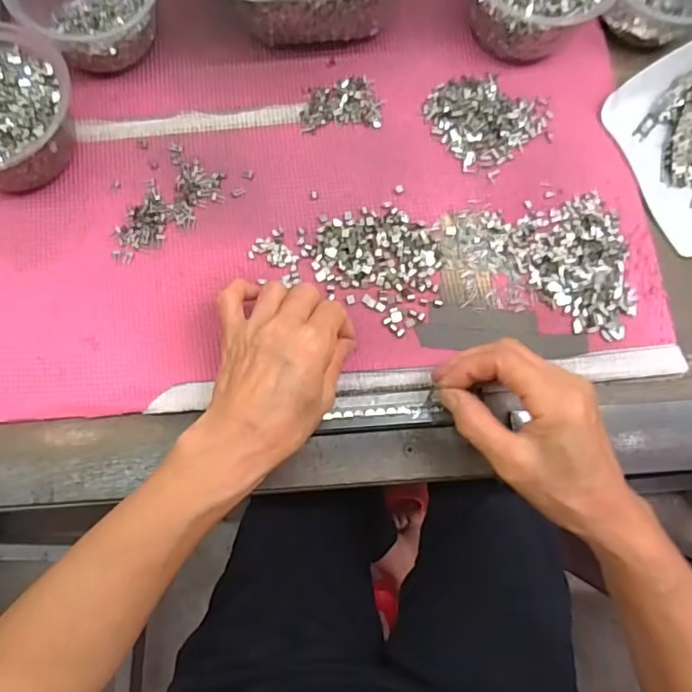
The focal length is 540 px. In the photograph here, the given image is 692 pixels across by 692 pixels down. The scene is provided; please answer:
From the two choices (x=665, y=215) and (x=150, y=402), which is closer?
(x=150, y=402)

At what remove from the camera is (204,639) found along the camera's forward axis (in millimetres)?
502

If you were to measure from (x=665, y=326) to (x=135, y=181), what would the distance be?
0.41 m

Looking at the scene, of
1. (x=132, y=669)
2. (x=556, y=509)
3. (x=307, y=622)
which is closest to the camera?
(x=556, y=509)

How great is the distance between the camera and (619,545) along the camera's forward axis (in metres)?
0.30

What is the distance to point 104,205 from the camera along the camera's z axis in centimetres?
40.9

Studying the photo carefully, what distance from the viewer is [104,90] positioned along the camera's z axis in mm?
436

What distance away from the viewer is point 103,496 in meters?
0.36

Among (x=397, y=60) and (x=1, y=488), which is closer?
(x=1, y=488)

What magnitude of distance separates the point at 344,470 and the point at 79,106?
35.3 centimetres

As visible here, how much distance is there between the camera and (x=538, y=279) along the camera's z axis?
1.355ft

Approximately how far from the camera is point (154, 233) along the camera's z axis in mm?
405

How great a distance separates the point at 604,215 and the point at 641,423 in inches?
6.24

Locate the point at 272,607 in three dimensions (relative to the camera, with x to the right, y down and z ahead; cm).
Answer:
(-7.5, 26.4, 52.5)

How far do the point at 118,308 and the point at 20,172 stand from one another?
11.7 cm

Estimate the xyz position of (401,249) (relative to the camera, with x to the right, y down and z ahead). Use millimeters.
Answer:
(40, -71, 411)

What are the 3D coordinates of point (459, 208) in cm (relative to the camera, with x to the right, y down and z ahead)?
(8.5, -10.4, 42.8)

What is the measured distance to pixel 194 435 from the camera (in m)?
0.30

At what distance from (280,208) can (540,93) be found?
23.1cm

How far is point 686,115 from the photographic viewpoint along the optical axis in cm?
44.7

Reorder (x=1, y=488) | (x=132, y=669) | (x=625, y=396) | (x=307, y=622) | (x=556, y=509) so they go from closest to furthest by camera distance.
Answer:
(x=556, y=509), (x=1, y=488), (x=625, y=396), (x=307, y=622), (x=132, y=669)

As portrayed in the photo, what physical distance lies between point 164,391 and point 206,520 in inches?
4.60

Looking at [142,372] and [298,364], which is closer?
[298,364]
